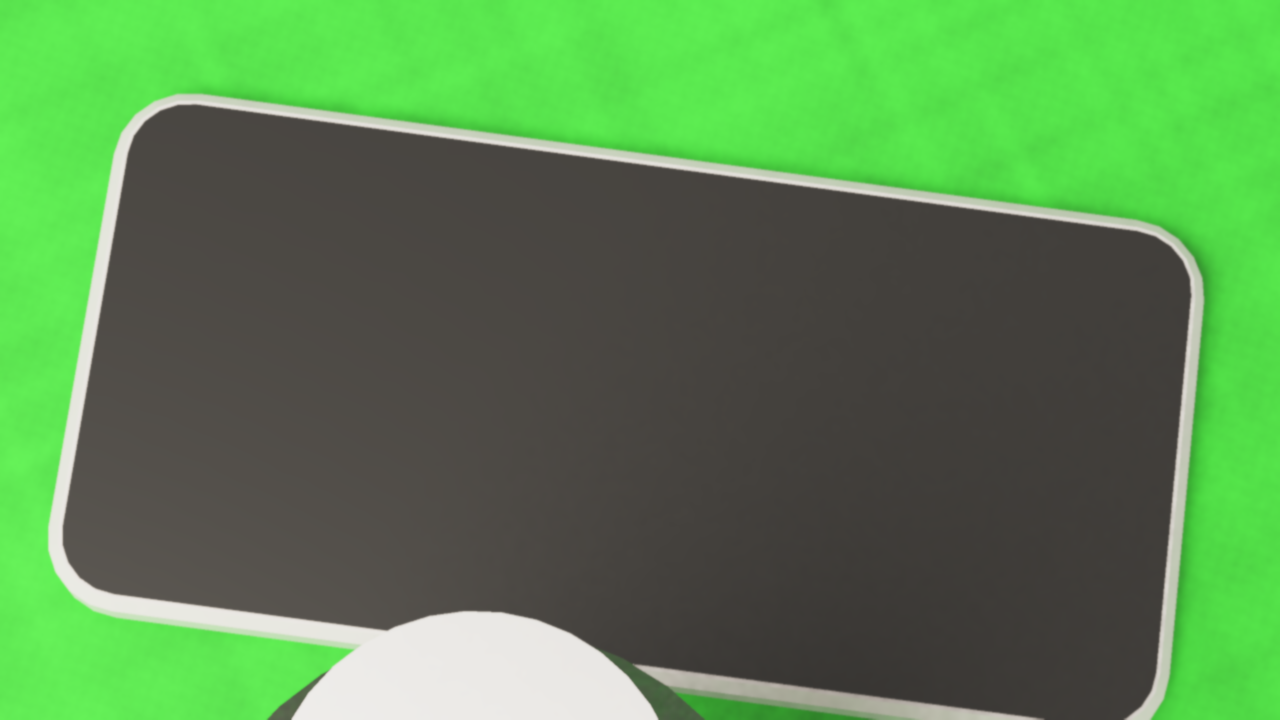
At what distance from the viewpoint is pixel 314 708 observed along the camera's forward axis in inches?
9.78

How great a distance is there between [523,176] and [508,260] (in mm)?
13

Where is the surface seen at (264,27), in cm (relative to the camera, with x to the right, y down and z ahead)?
(-5.5, -4.9, 50.4)

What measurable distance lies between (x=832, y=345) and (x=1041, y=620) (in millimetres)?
48

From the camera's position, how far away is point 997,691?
0.476 meters

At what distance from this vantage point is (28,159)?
0.498m

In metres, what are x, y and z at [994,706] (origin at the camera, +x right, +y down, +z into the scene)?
(0.049, 0.048, 0.475)

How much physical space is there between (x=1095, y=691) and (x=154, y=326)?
0.140 metres

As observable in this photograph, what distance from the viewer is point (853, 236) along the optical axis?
1.611ft

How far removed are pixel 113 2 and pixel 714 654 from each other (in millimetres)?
130

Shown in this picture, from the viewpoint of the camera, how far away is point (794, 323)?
488 millimetres

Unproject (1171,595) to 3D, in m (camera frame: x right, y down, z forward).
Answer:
(0.074, 0.033, 0.481)

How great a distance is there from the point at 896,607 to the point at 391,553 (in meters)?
0.070

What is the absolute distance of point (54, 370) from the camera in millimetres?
491

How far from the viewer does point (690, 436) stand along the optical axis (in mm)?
483

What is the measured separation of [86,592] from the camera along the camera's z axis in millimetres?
475

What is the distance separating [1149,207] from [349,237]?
0.381 feet

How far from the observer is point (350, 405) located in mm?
482
